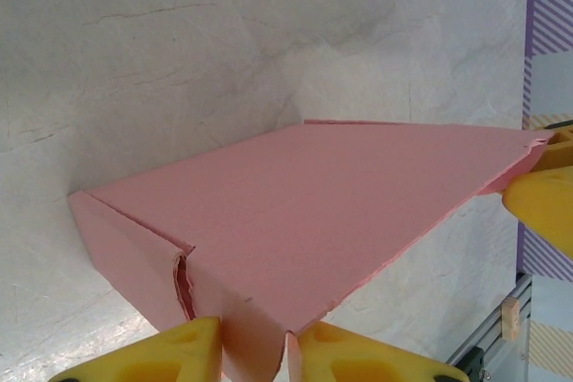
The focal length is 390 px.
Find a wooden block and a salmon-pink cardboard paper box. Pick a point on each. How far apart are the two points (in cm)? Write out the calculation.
Wooden block: pixel (510, 307), depth ≈ 56.1 cm
Salmon-pink cardboard paper box: pixel (255, 233), depth ≈ 11.1 cm
Gap in the image plane ≈ 40.9 cm
Depth gap = 56.1 − 11.1 = 45.0 cm
Straight-line distance = √(gap in the image plane² + depth gap²) = √(40.9² + 45.0²) = 60.8 cm
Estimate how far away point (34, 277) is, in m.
0.171
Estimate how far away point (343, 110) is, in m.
0.290
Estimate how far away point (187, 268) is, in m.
0.103
